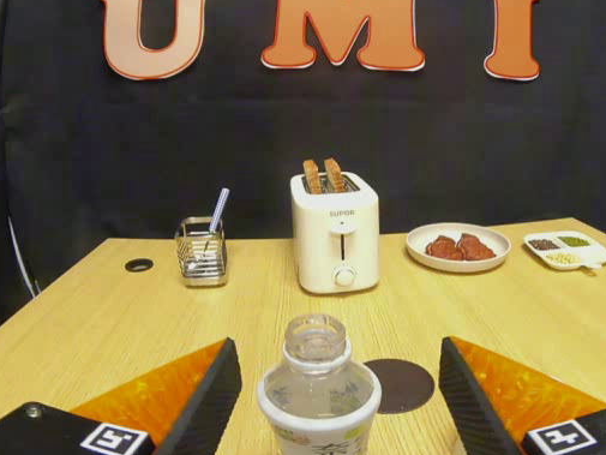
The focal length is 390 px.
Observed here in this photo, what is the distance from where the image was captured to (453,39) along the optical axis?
0.69 m

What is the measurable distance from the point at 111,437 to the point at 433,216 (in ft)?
2.68

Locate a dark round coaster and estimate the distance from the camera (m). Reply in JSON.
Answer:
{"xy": [402, 385], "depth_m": 0.362}

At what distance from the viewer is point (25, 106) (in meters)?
0.70

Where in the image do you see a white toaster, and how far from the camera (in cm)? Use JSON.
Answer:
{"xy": [335, 250], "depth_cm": 50.8}

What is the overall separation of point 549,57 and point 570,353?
30.27 inches

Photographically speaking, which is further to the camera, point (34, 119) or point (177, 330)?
point (34, 119)

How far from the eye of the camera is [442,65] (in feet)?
2.33

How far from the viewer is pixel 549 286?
50.4 cm

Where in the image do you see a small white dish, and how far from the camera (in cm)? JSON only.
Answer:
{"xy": [565, 252], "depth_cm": 58.0}

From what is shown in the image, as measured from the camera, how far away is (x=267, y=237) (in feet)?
2.69

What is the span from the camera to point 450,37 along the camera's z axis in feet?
2.26

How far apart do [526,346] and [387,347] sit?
0.17m

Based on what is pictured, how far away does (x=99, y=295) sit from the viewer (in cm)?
52.5

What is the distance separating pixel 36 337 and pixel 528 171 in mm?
1003

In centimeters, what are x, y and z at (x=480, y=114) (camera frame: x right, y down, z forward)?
(37.9, -27.2, 74.8)

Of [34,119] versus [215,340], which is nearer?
[215,340]

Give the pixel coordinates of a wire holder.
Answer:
[203,252]

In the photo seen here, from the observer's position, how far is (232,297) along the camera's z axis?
53.9cm

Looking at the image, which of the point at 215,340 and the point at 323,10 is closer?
the point at 215,340

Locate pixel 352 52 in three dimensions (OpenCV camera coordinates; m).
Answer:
(0.091, -0.393, 0.697)

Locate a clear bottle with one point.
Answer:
(319, 415)
